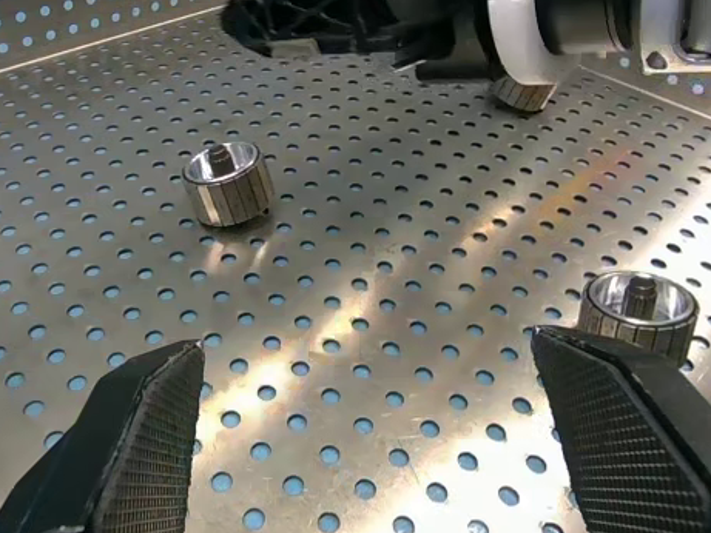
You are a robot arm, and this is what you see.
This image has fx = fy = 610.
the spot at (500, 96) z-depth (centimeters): 37.4
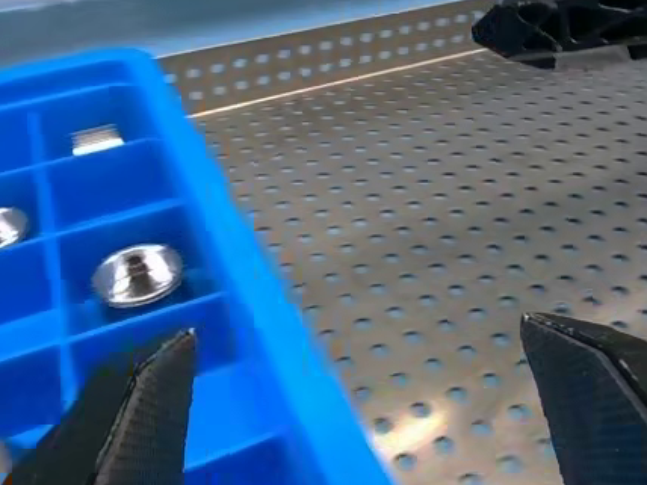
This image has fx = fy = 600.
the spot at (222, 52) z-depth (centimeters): 37.8
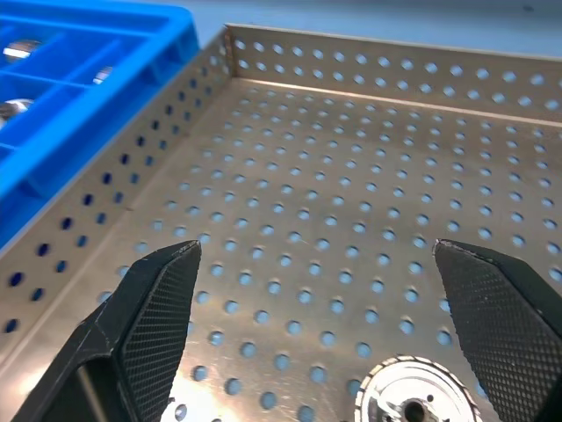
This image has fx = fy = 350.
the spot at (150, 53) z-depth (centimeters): 24.4
